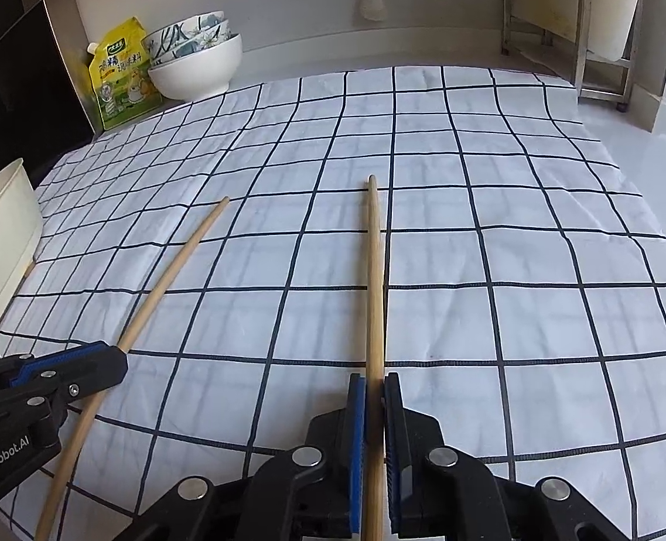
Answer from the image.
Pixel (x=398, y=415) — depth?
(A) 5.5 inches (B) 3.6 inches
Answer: (B) 3.6 inches
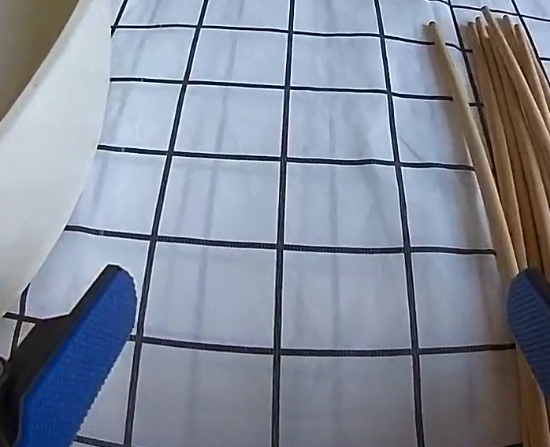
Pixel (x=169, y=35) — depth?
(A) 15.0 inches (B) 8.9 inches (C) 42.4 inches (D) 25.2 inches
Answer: (B) 8.9 inches
